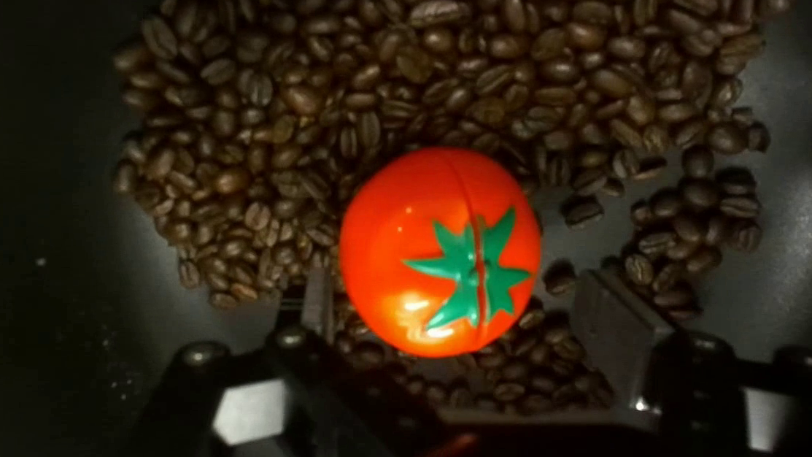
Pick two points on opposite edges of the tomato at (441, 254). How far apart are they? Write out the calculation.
True size ≈ 5.6 cm
Edge pixels: (382, 168), (498, 337)
Apparent size = sqrt((498 - 382)^2 + (337 - 168)^2) = 205 px
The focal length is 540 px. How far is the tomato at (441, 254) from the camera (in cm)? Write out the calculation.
Distance = focal length * true size / apparent size = 540 * 5.6 / 205 = 14.8 cm
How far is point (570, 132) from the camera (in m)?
0.160
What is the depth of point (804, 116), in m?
0.147
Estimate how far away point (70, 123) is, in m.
0.148
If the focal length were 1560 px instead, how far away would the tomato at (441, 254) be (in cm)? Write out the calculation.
Distance = focal length * true size / apparent size = 1560 * 5.6 / 205 = 42.6 cm
